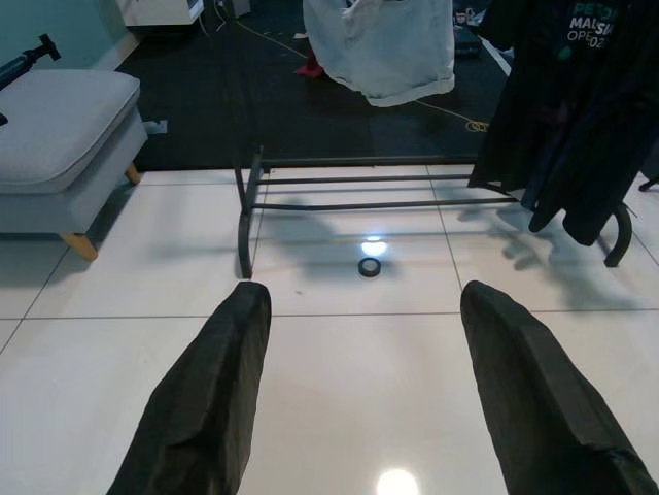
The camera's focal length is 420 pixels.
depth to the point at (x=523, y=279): 42.1 inches
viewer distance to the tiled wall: not in view
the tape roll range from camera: 43.2 inches
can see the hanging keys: N
